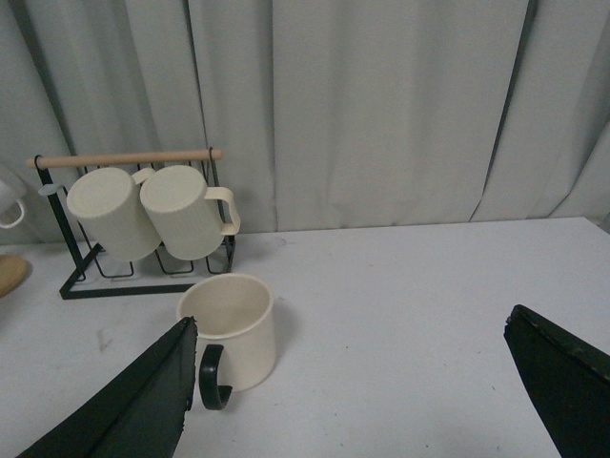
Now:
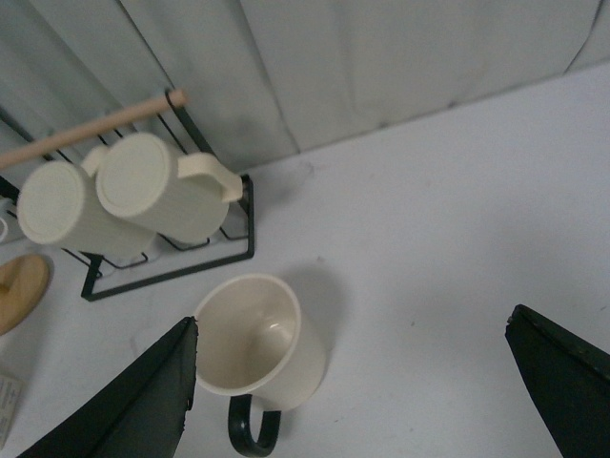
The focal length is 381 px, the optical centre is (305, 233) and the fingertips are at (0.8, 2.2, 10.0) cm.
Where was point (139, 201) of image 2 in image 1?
[170, 205]
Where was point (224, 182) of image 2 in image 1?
[231, 215]
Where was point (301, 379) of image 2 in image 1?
[260, 357]
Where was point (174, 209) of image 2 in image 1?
[188, 221]
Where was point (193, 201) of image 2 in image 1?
[202, 222]
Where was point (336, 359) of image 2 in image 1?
[283, 363]
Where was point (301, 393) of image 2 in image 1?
[253, 375]
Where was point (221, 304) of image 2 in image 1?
[204, 296]
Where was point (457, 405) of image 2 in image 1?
[372, 402]
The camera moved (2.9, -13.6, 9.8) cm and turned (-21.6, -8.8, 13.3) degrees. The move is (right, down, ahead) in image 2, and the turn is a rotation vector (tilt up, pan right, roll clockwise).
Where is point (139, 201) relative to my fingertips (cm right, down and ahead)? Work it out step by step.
In image 1: (170, 205)
Lens distortion: small
Corrected for the turn = (170, 205) rotated by (21.6, 8.8, -13.3) degrees = (204, 83)
Shift in y = 83 - 201 = -118 px
Pixels from centre = 83 - 233 = -150 px
Depth = (focal length * move down - pixels from centre * move ahead) / shift = (381 * (-13.6) - (-150) * 9.8) / (-118) = (-5181.6 - (-1470)) / (-118) = -3711.6 / (-118) = 31.5 cm
Right of the camera = (x - centre x) * depth / focal length = (139 - 305) * 31.5 / 381 = -13.7 cm
Down from the camera = (y - centre y) * depth / focal length = (201 - 233) * 31.5 / 381 = -2.6 cm
From the fingertips = (right, down, depth) - fingertips = (-13.7, -2.6, 31.5) - (0.8, 2.2, 10.0) = (-14.5, -4.8, 21.5) cm
Between the fingers? no
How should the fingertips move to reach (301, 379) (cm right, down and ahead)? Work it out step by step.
In image 1: (260, 357)
Lens distortion: small
Corrected for the turn = (260, 357) rotated by (21.6, 8.8, -13.3) degrees = (332, 210)
Shift in y = 210 - 379 = -169 px
Pixels from centre = 210 - 233 = -23 px
Depth = (focal length * move down - pixels from centre * move ahead) / shift = (381 * (-13.6) - (-23) * 9.8) / (-169) = (-5181.6 - (-225.4)) / (-169) = -4956.2 / (-169) = 29.3 cm
Right of the camera = (x - centre x) * depth / focal length = (301 - 305) * 29.3 / 381 = -0.3 cm
Down from the camera = (y - centre y) * depth / focal length = (379 - 233) * 29.3 / 381 = 11.2 cm
From the fingertips = (right, down, depth) - fingertips = (-0.3, 11.2, 29.3) - (0.8, 2.2, 10.0) = (-1.1, 9.0, 19.3) cm
Between the fingers? no
